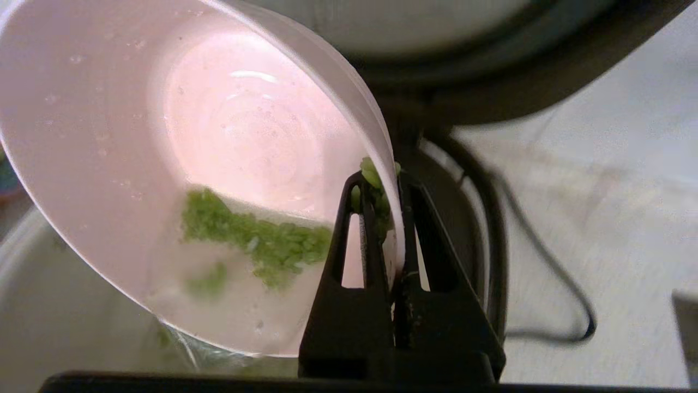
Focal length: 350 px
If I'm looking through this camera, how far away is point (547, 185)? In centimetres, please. 38.2 cm
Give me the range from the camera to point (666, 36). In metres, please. 0.257 m
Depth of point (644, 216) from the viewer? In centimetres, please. 38.0 cm
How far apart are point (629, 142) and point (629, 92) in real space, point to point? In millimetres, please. 58 mm
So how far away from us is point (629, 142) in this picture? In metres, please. 0.328 m
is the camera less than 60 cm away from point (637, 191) yes
